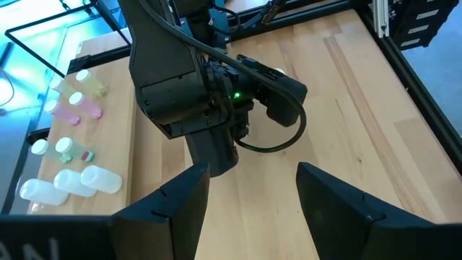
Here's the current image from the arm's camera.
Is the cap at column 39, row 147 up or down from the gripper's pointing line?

Down.

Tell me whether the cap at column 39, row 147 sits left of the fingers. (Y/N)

Y.

